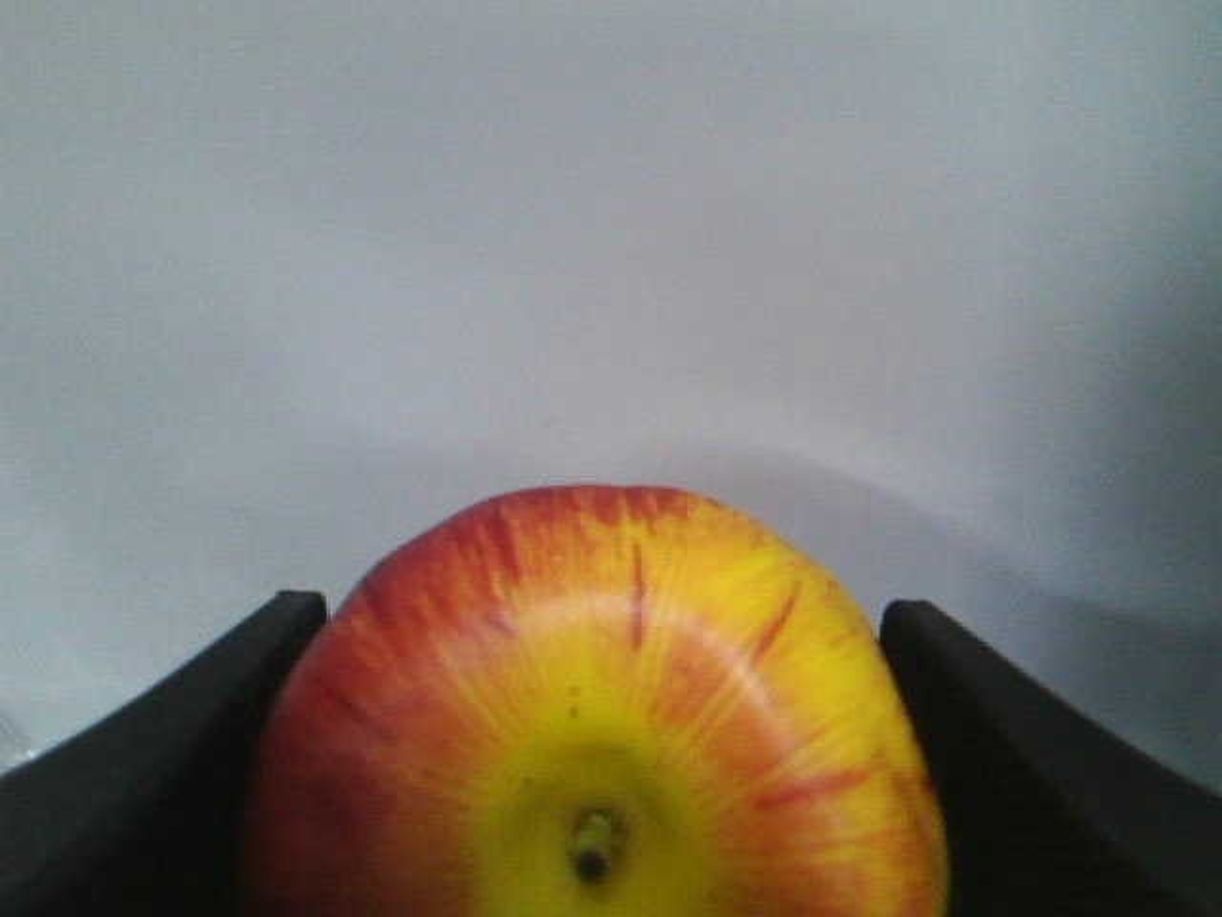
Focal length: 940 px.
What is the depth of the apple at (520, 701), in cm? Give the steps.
Physical size ≈ 6.1 cm
Edge pixels: (277, 701), (900, 701)
Size in pixels = 900 - 277 = 623 px
Distance = focal length * physical size / size in pixels = 940 * 6.1 / 623 = 9.2 cm
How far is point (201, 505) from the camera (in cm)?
17.6
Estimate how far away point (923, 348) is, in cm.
13.9
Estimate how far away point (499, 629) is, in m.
0.09
